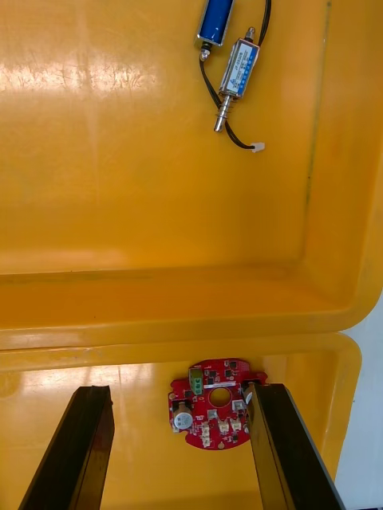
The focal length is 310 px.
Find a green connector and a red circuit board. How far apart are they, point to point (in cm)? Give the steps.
Green connector: pixel (195, 376), depth ~ 26.8 cm
Red circuit board: pixel (209, 425), depth ~ 27.8 cm
Difference in the image plane ~ 5.1 cm
Depth difference = 27.8 - 26.8 = 1.0 cm
Straight-line distance = sqrt(difference in the image plane**2 + depth difference**2) = sqrt(5.1**2 + 1.0**2) = 5.2 cm
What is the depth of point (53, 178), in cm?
21.4
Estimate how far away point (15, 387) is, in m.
0.268
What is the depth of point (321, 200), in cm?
21.7
